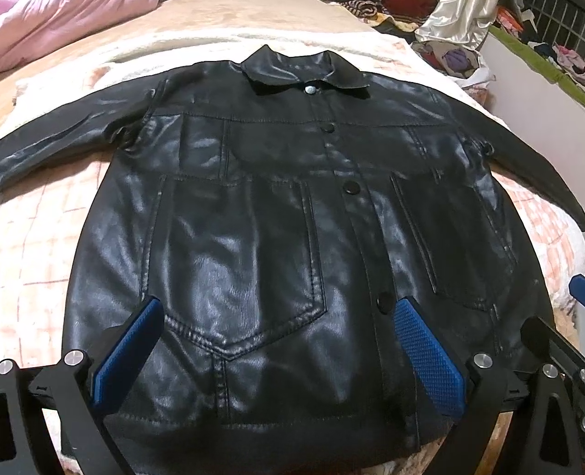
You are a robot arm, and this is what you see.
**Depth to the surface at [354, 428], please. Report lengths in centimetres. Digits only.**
15.0

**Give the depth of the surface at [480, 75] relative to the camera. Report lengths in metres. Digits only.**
1.099

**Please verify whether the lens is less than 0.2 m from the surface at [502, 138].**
nope

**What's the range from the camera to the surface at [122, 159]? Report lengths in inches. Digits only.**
9.4

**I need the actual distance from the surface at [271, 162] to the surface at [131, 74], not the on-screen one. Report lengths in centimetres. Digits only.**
33.9

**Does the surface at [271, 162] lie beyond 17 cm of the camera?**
yep

